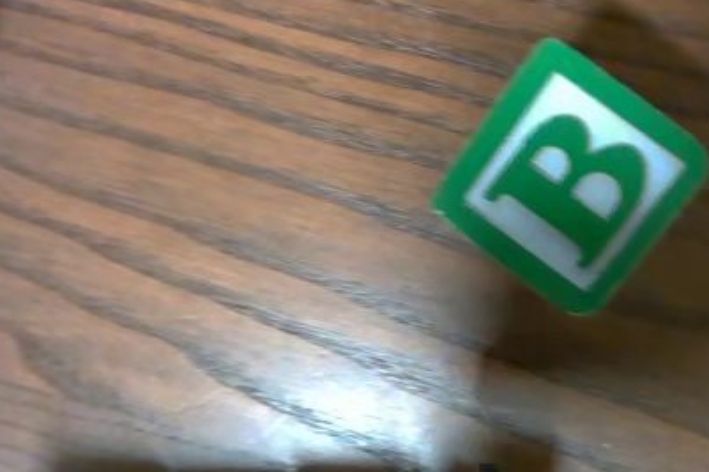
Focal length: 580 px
What gripper opening do I need for the green block near [580, 170]? (in millimetres) Digits only.
=> 30
How far is the green block near [580, 170] from me, looking through this camera? (in millimetres) Digits only.
=> 82
